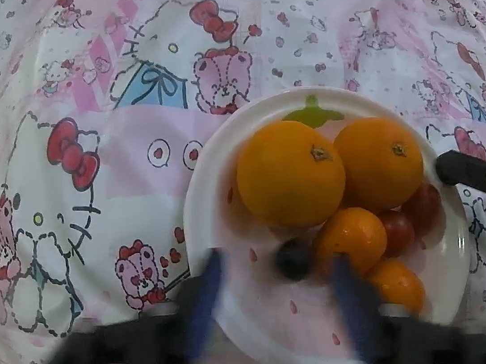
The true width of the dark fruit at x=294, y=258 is 21mm.
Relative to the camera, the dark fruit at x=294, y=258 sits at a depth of 146mm.
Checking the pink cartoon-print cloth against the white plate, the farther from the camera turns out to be the pink cartoon-print cloth.
